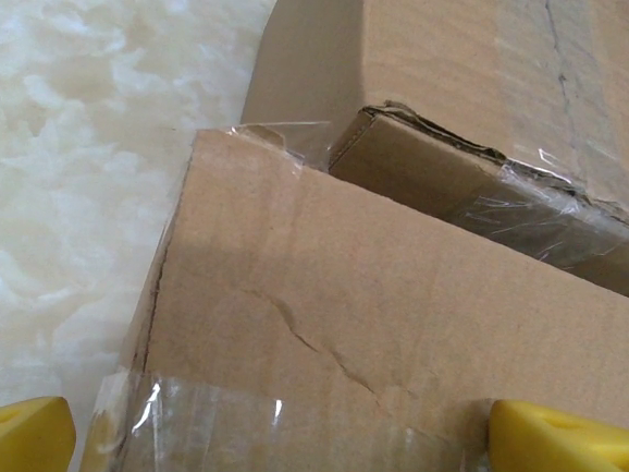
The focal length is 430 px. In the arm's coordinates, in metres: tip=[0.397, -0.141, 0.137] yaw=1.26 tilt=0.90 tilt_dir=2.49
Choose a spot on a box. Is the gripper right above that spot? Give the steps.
Box: pixel (368, 326)
Where the gripper would land: (277, 421)
Gap right in the picture ≈ 0.013 m
Gap up in the picture ≈ 0.018 m
Picture right, in the arm's axes = (cos(yaw), sin(yaw)) = (cos(1.26), sin(1.26)) = (0.306, 0.952)
Picture up, in the arm's axes = (-sin(yaw), cos(yaw)) = (-0.952, 0.306)
Move = gap right × picture right + gap up × picture up = 0.013 × (0.306, 0.952) + 0.018 × (-0.952, 0.306) = (-0.013, 0.018) m
Target = tip + move = (0.397, -0.141) + (-0.013, 0.018) = (0.384, -0.123) m
Distance to move = √((-0.013)² + 0.018²) = 0.022 m
Lined up (within 0.02 m)? 0.022 ≥ 0.02, so no
